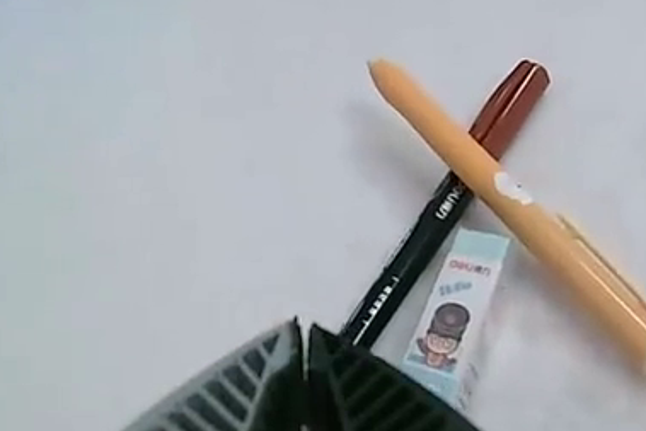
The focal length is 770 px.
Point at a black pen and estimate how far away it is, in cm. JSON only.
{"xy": [512, 99], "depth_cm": 20.7}
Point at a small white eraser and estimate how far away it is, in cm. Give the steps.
Pixel: (449, 346)
Edges: (428, 300), (485, 324)
Apparent size = sqrt((485 - 428)**2 + (324 - 300)**2) = 62 px
True size ~ 1.4 cm
Distance = focal length * true size / apparent size = 770 * 1.4 / 62 = 17.4 cm
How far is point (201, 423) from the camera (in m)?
0.107
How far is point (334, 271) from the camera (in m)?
0.211
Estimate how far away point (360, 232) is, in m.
0.216
